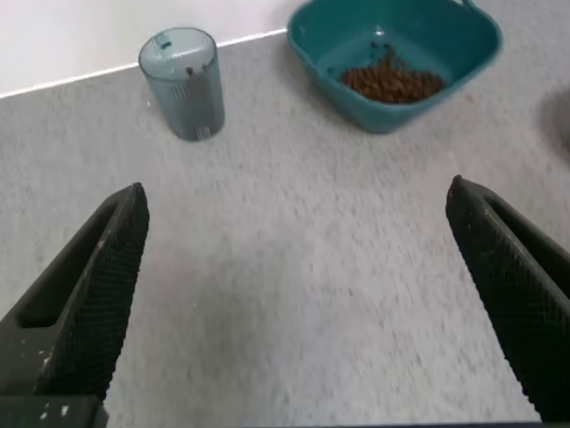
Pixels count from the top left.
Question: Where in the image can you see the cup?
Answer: <181, 82>

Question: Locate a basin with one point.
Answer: <473, 38>

